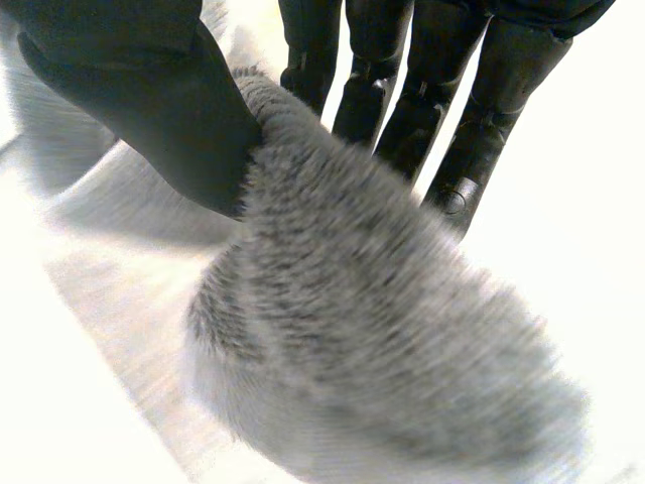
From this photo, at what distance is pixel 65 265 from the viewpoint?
0.699m

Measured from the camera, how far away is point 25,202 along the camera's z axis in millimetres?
751

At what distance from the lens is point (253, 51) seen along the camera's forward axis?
759 millimetres

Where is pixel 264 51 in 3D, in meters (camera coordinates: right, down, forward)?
(-0.104, -0.357, 0.755)

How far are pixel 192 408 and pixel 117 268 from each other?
0.272 m

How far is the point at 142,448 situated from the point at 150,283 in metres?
0.248

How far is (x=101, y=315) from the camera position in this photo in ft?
2.173

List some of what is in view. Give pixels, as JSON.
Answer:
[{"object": "fluffy towel", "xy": [373, 323]}]

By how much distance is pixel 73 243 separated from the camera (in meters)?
0.708

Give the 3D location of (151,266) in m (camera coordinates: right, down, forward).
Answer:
(-0.284, 0.047, 0.672)

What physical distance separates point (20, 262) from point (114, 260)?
15.6 cm

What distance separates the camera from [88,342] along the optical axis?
64.8 cm

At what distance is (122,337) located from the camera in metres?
0.646

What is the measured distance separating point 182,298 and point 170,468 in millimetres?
246

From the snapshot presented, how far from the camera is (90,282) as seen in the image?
2.238 feet
